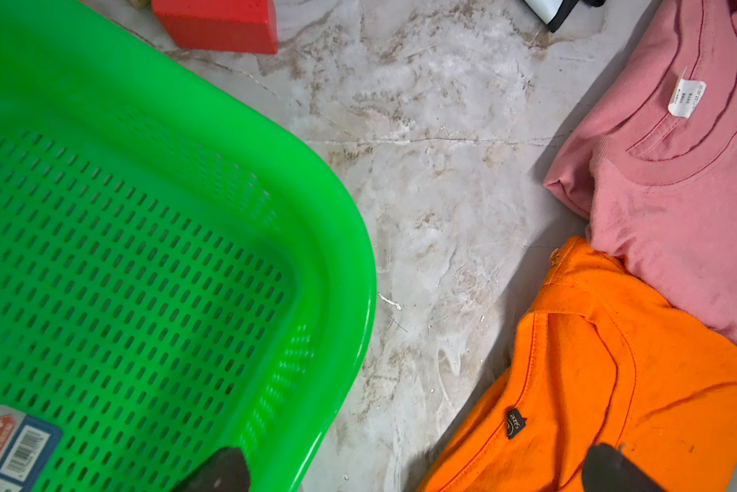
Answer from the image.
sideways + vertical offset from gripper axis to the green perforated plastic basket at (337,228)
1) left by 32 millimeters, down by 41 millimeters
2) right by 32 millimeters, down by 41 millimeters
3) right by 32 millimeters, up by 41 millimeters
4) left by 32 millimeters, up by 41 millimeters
4) left by 32 millimeters, up by 41 millimeters
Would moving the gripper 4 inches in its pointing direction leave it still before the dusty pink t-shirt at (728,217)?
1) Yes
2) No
1) Yes
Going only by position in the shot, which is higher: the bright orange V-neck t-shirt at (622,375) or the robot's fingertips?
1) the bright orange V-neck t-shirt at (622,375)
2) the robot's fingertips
1) the bright orange V-neck t-shirt at (622,375)
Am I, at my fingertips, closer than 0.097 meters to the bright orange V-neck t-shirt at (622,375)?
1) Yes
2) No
2) No
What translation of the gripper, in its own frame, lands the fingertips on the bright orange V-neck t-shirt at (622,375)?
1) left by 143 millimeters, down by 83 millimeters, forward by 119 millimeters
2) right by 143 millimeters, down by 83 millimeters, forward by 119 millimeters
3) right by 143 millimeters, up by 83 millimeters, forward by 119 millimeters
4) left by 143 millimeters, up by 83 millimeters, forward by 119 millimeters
2) right by 143 millimeters, down by 83 millimeters, forward by 119 millimeters
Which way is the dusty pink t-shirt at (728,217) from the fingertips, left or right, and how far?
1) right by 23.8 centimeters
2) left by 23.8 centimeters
1) right by 23.8 centimeters
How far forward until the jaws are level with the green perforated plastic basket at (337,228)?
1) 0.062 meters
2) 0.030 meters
1) 0.062 meters
